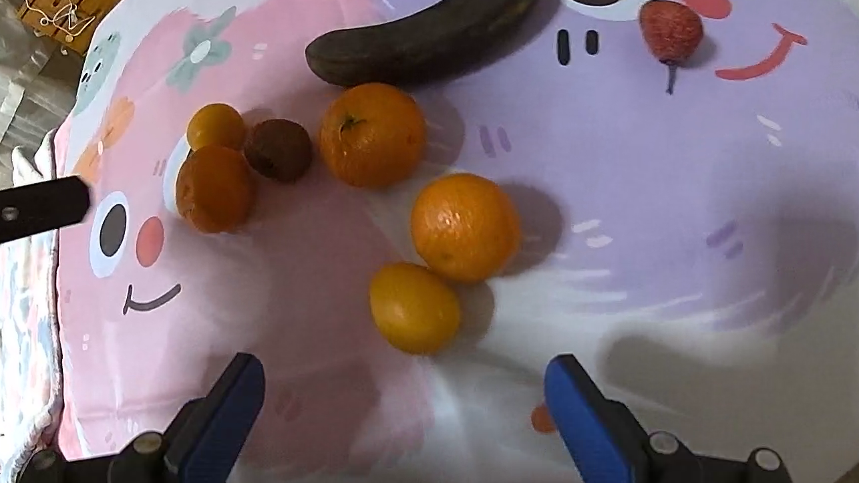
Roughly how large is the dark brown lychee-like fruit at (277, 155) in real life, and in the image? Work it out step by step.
Actual size ≈ 2.9 cm
Endpoints: (268, 177), (292, 121)
Size in the image = sqrt((292 - 268)^2 + (177 - 121)^2) = 61 px
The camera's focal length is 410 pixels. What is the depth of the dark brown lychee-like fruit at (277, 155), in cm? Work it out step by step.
Depth = focal length * actual size / size in the image = 410 * 2.9 / 61 = 19.5 cm
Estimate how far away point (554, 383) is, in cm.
10.7
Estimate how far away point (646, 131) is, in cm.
14.7
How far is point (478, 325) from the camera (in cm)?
15.7
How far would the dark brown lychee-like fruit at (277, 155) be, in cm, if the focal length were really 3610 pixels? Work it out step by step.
Depth = focal length * actual size / size in the image = 3610 * 2.9 / 61 = 171.6 cm
